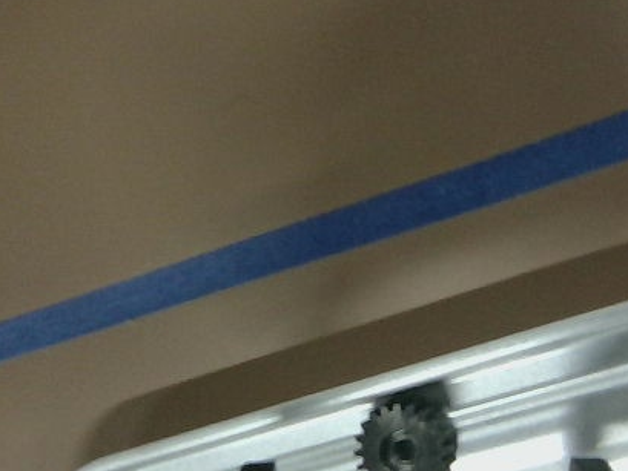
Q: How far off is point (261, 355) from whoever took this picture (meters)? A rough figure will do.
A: Approximately 0.17 m
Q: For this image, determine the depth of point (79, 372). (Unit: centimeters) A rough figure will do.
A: Approximately 19 cm
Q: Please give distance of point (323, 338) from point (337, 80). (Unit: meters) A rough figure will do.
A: Approximately 0.06 m
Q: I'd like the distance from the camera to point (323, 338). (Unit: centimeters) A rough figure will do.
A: Approximately 17 cm
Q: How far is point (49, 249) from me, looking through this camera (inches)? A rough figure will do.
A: Approximately 7 in
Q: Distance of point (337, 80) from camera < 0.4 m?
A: Yes
